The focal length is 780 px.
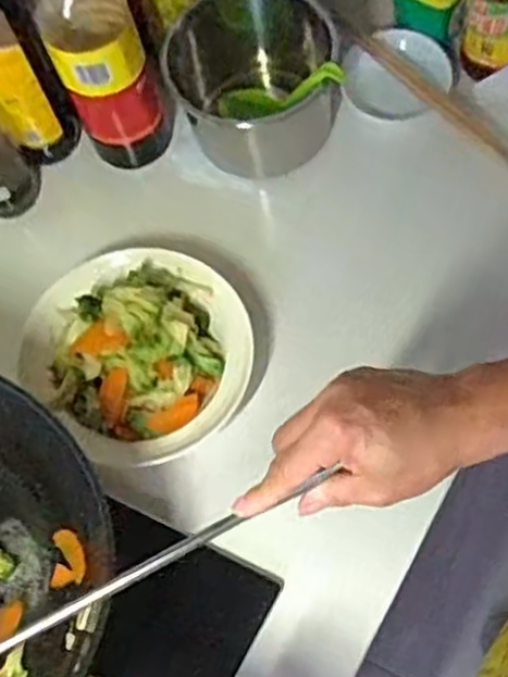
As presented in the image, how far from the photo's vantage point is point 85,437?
649mm

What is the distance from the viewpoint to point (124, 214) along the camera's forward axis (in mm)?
809

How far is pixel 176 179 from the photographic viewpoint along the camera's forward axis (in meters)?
0.804

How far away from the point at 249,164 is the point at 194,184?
0.058 m

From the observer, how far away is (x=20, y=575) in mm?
569

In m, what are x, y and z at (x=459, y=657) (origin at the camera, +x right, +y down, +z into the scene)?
(0.341, 0.530, 1.191)

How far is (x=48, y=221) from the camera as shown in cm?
82.2

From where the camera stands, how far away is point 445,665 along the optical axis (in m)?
1.189

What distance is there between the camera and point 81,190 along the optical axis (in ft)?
2.669

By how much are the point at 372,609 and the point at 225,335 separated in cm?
25.8

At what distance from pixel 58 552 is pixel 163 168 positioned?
0.398 metres

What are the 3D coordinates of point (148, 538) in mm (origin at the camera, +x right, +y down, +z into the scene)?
(-86, 164, 626)

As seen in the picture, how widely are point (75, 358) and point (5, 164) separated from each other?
216 mm

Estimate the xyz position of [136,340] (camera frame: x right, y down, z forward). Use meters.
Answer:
(-0.093, 0.007, 0.661)

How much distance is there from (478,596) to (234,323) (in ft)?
2.639

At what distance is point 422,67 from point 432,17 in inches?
1.93

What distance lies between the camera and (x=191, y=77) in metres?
0.746

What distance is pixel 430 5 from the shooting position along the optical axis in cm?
78.0
